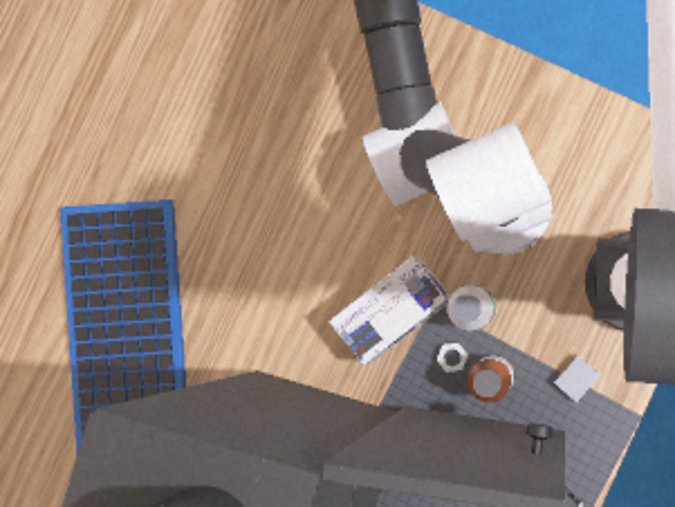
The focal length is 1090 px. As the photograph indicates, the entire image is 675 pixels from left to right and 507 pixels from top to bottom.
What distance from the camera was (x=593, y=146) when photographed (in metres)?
1.26

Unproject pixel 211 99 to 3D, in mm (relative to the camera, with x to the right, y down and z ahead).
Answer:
(-143, -182, 1360)

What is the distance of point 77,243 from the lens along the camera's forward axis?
1.37 meters

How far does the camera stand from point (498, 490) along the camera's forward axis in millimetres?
836

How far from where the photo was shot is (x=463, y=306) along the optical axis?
115.9cm

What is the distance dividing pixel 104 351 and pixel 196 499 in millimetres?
553

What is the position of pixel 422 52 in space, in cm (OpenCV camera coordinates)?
(9.4, -22.0, 120.3)

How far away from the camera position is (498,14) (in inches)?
82.81

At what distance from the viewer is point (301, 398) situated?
121.5 cm

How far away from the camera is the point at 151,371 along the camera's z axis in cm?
134.4

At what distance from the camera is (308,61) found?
1339 millimetres
